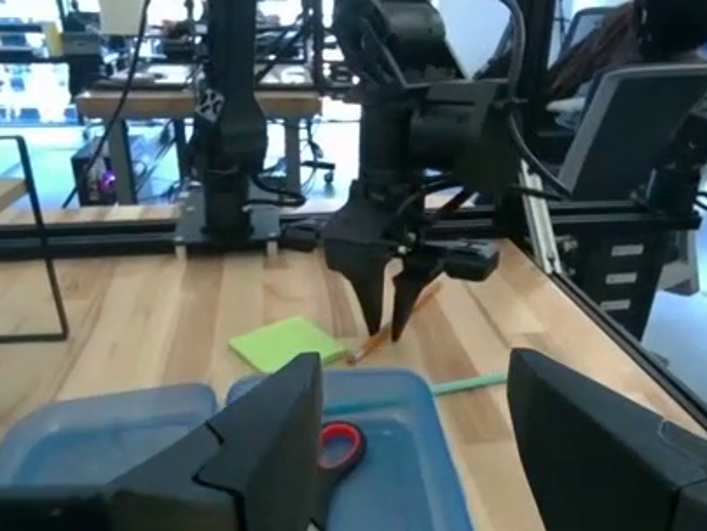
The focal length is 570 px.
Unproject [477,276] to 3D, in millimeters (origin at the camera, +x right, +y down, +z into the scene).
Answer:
(96, 9, 437)

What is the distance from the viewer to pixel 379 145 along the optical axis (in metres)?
0.435

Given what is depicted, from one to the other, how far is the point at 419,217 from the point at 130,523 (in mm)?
437

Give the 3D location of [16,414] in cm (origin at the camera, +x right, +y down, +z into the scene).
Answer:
(-24.7, 11.0, 41.3)

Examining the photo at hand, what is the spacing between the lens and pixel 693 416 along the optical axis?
16.47 inches

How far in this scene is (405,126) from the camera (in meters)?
0.428

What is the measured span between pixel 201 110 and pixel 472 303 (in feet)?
1.173

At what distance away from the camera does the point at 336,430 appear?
38.4 cm

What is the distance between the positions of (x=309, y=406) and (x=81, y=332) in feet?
1.610

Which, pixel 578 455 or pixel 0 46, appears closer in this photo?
pixel 578 455

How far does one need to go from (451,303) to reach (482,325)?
5.0 cm

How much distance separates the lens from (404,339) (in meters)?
0.513

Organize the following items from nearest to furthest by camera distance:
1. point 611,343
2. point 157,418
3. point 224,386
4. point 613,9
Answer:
point 157,418, point 224,386, point 611,343, point 613,9

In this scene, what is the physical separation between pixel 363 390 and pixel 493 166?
18.3 centimetres

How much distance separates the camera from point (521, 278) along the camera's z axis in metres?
0.635

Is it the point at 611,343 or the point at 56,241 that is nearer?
the point at 611,343

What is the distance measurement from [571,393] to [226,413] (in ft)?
0.165

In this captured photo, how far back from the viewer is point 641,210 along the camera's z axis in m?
0.794

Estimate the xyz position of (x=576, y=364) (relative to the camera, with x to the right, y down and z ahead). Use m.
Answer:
(0.193, 0.085, 0.482)

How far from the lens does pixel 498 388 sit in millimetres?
449

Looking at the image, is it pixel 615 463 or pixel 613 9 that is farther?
pixel 613 9

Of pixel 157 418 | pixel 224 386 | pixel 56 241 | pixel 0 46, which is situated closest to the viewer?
pixel 157 418

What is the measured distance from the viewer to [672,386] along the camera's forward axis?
45.2 centimetres
